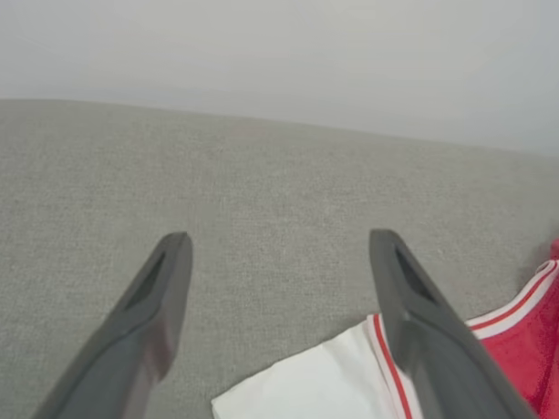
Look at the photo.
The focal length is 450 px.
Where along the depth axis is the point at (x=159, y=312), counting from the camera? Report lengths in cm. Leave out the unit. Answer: 8.5
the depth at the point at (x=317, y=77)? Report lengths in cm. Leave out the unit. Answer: 61.7
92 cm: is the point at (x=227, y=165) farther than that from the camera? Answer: no
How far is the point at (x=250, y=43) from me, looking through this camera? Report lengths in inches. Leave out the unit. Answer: 22.3
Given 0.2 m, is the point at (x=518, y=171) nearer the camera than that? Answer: no
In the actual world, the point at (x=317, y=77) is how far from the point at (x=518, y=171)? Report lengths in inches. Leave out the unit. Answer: 11.5
